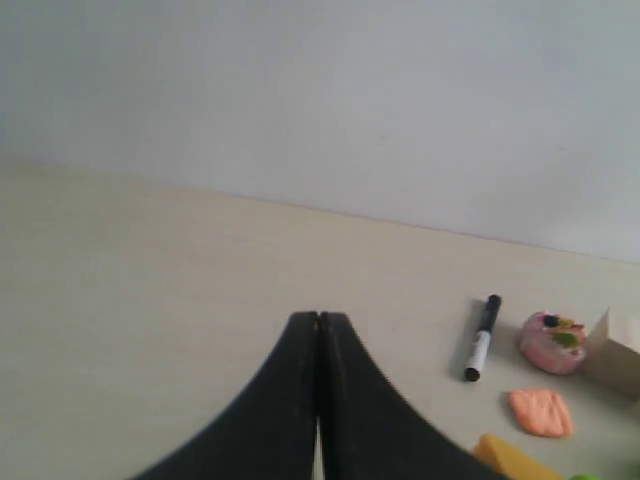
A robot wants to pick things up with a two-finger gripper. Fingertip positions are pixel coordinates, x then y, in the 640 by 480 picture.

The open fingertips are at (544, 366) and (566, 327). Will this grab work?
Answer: Yes

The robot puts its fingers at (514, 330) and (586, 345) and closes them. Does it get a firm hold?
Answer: No

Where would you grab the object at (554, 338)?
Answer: [[529, 312], [578, 375]]

